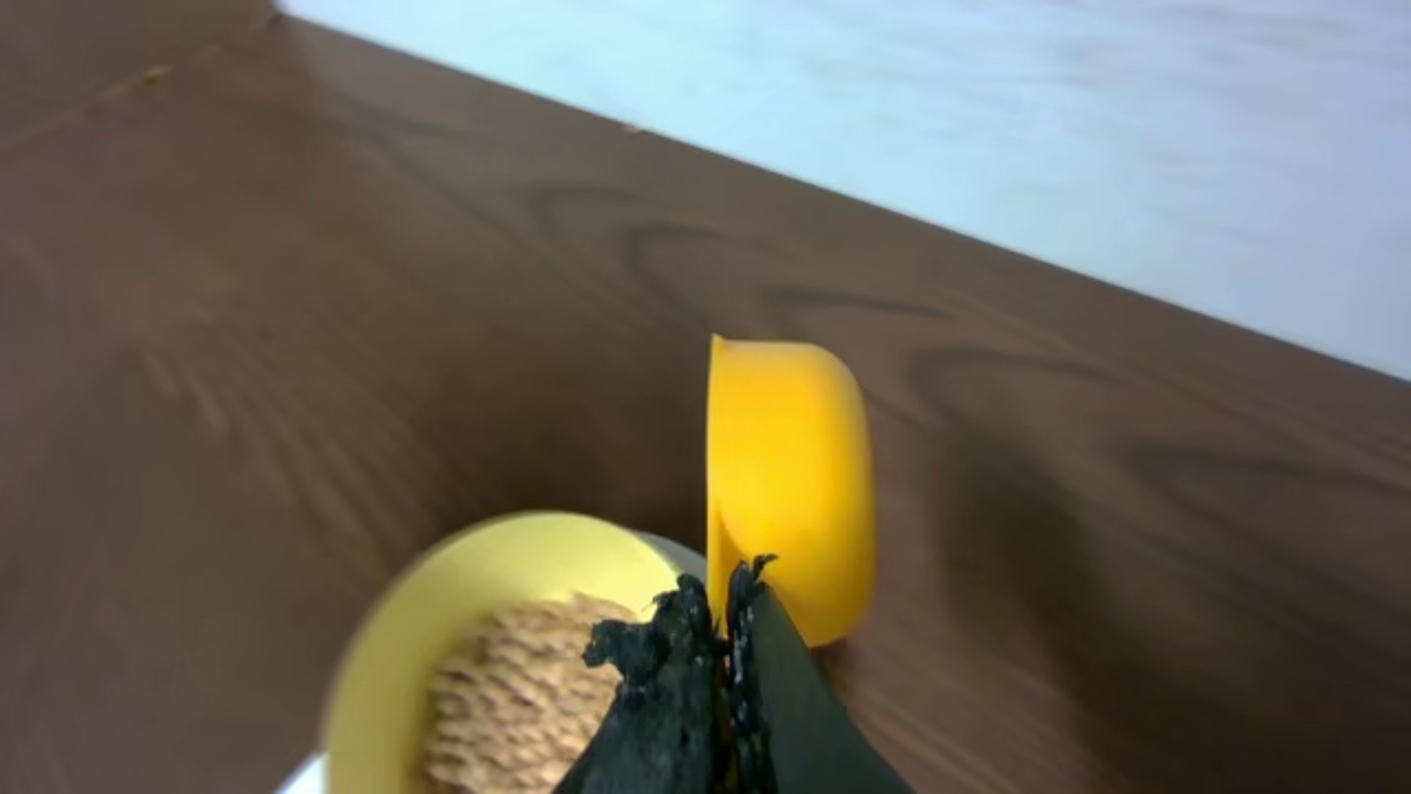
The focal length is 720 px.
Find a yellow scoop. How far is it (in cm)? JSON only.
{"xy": [785, 426], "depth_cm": 12.4}
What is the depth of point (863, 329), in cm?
39.3
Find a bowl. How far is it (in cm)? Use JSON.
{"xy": [536, 554], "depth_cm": 25.6}
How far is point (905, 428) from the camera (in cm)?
35.1
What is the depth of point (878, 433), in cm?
35.1
